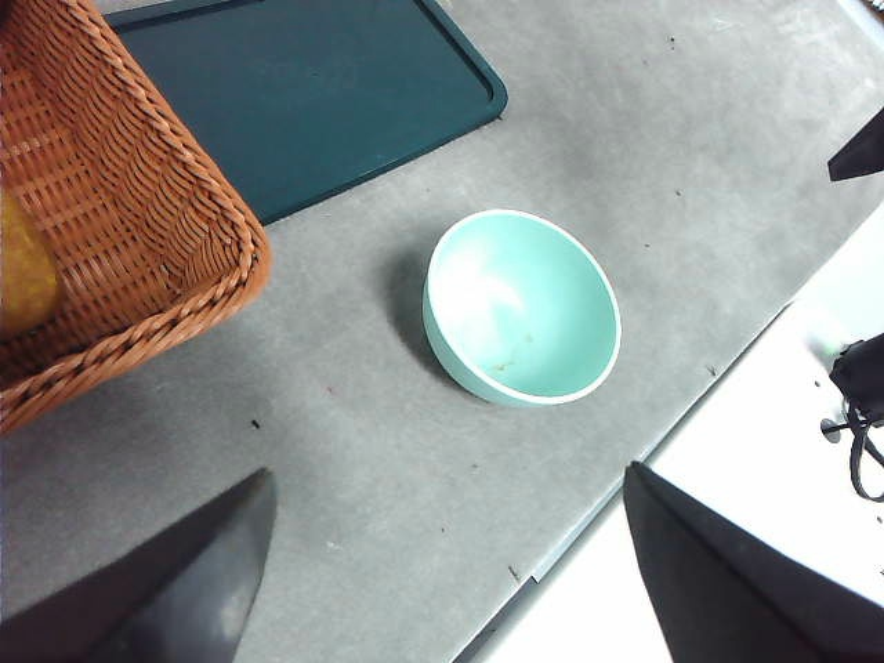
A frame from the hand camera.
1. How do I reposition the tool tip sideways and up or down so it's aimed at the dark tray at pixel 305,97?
left 3.9 inches and up 2.8 inches
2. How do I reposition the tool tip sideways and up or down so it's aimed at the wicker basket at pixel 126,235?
left 6.7 inches and up 0.1 inches
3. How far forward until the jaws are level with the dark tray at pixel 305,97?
~13.4 inches
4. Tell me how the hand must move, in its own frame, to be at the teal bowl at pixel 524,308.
right 1.8 inches, down 2.3 inches and forward 11.2 inches
